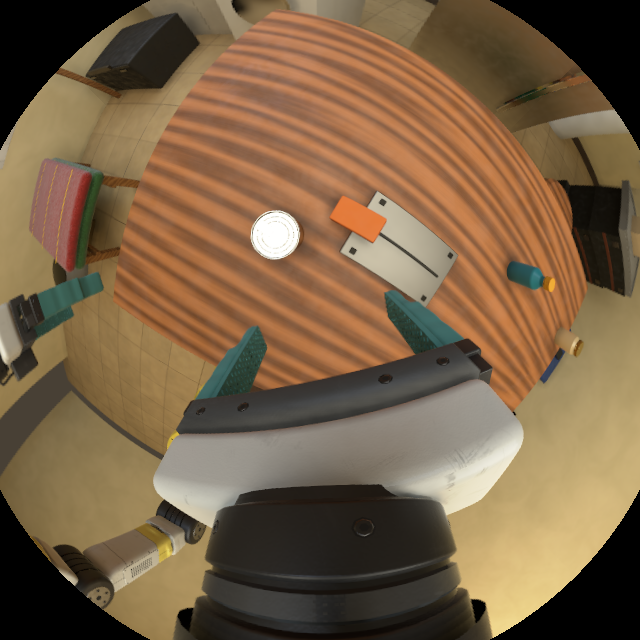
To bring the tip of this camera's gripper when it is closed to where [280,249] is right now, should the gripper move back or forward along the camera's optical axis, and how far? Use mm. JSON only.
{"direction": "forward", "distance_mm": 99}

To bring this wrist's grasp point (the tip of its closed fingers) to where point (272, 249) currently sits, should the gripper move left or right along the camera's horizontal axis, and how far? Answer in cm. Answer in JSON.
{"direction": "left", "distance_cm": 6.8}

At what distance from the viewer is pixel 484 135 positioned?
277mm

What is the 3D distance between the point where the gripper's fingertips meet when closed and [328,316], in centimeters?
26.3

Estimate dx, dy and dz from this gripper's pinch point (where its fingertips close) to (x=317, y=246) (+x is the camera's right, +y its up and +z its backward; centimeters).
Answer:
(-0.7, 13.9, -20.8)

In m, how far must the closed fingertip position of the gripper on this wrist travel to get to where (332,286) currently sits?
0.249

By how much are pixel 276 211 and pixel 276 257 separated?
0.064 m

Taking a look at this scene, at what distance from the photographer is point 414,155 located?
0.319 m

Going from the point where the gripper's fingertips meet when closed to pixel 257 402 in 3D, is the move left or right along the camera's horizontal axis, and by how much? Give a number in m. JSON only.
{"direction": "left", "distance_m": 0.025}

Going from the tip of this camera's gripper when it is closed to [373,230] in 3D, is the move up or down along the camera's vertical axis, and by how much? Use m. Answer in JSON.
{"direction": "up", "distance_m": 0.153}

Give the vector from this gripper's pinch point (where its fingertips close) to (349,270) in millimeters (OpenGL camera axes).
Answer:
(54, 97, -227)

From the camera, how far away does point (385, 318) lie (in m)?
0.452

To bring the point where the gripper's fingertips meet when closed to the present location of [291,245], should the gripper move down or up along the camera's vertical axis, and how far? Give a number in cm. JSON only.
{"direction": "up", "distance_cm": 10.2}

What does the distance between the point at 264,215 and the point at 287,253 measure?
0.205 ft

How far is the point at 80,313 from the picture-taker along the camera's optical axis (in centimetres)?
122.1

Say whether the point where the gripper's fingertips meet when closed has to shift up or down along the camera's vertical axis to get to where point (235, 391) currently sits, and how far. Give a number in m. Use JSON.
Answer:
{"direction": "down", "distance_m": 0.042}

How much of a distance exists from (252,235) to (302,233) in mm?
97

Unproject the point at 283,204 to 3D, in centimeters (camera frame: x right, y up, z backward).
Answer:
(-6.7, 21.3, -36.1)

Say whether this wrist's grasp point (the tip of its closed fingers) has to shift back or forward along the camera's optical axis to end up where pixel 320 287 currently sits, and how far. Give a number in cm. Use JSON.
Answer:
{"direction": "forward", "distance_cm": 23.9}

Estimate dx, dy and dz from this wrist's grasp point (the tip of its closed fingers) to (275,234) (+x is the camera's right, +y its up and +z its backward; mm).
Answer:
(-63, 117, -90)
